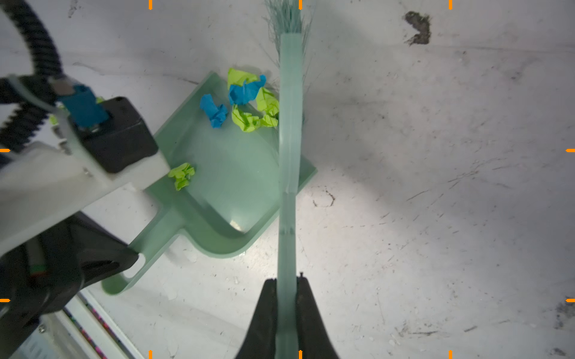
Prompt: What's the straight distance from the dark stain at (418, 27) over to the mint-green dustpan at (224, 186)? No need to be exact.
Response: approx. 9 inches

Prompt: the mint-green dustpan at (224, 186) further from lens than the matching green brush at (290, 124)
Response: yep

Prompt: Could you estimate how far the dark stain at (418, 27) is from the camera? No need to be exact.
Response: approx. 7 inches

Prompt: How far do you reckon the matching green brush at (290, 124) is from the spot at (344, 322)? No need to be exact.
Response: approx. 8 inches

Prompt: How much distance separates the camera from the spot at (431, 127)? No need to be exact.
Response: approx. 7 inches

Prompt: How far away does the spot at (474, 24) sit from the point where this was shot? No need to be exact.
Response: approx. 7 inches

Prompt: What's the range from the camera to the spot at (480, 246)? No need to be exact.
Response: approx. 7 inches

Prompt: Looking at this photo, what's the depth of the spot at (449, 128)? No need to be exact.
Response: approx. 7 inches

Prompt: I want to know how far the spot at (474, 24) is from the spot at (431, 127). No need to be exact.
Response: approx. 4 inches

